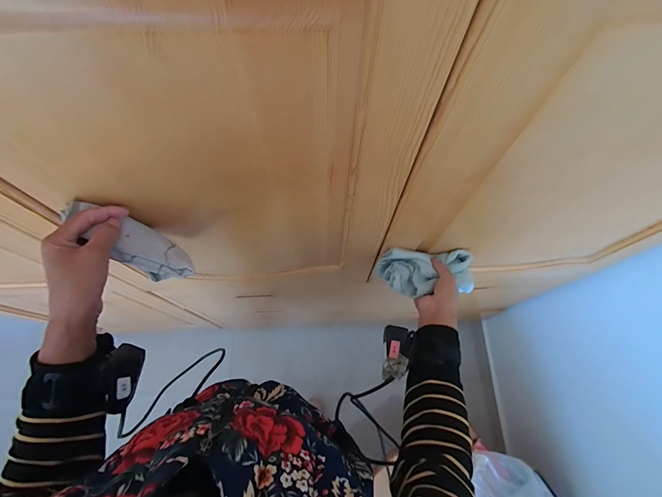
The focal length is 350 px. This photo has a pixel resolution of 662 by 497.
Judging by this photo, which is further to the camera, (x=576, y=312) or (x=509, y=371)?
(x=509, y=371)

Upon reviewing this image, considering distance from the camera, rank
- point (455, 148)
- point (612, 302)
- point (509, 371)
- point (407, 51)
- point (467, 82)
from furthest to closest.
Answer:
point (509, 371) → point (612, 302) → point (455, 148) → point (467, 82) → point (407, 51)

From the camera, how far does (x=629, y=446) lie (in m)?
0.82

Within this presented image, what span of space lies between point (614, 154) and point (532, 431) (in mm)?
979

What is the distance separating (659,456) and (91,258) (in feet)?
3.76

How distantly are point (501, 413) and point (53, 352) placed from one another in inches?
48.27

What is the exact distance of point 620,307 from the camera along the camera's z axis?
934 mm

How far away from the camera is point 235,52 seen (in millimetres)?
230

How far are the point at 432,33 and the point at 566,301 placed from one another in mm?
1088

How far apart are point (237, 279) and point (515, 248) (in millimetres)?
522

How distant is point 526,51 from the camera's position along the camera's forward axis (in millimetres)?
229

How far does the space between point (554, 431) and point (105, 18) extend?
1.28 meters

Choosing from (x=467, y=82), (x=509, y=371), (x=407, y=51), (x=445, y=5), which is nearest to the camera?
(x=445, y=5)

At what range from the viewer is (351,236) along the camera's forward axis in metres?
0.52

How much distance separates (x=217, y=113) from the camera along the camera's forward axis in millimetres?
292

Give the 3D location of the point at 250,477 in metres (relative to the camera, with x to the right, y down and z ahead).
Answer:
(-0.056, 0.159, 0.242)

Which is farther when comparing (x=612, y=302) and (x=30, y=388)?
(x=612, y=302)

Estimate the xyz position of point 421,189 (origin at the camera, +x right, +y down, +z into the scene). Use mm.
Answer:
(103, -66, 393)

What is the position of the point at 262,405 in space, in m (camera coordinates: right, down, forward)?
(-0.066, 0.153, 0.338)

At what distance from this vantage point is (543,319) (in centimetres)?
108.8

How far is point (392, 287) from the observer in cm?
54.2

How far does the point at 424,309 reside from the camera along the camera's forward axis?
519mm

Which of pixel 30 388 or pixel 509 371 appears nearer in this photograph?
pixel 30 388
